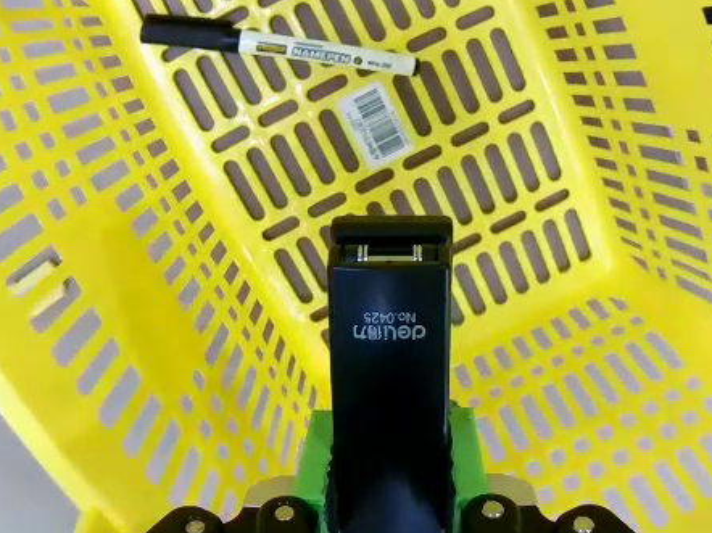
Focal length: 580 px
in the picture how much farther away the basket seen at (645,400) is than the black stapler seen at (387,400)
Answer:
about 4.8 inches
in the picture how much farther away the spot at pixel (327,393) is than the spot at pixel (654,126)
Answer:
about 4.3 inches
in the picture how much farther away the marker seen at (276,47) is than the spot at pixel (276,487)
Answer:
about 5.9 inches
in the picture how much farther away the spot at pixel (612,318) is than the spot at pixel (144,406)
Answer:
about 4.5 inches
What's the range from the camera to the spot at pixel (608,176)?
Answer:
about 11.1 inches
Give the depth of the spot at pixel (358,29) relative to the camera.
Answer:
about 10.8 inches
